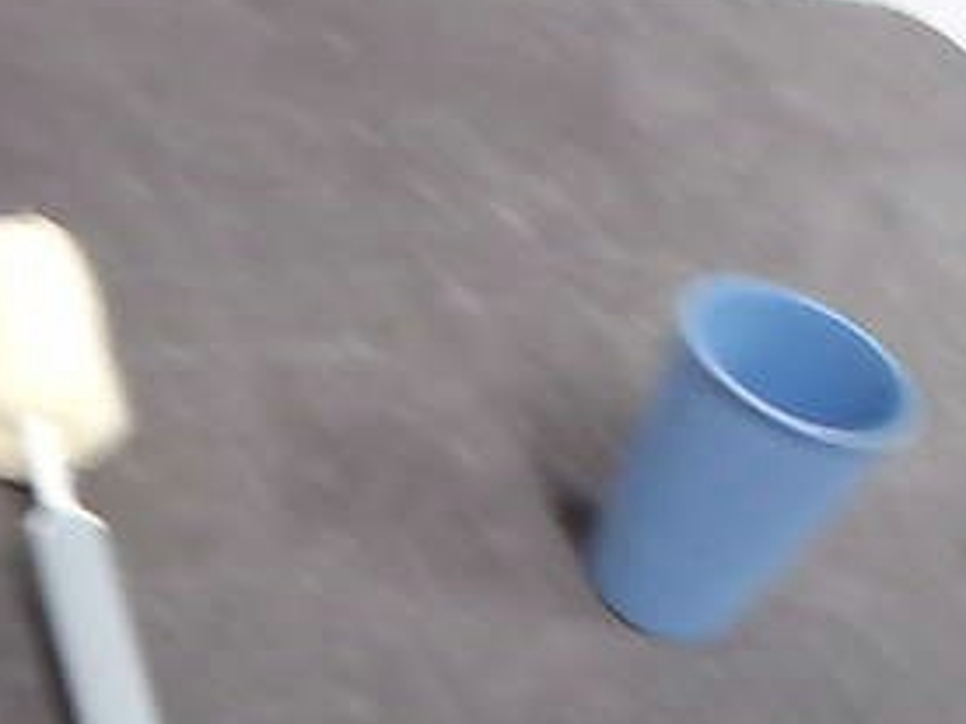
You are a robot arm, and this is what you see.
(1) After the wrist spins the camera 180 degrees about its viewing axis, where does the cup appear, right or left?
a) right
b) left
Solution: b
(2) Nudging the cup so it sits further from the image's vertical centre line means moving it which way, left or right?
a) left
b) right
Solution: b
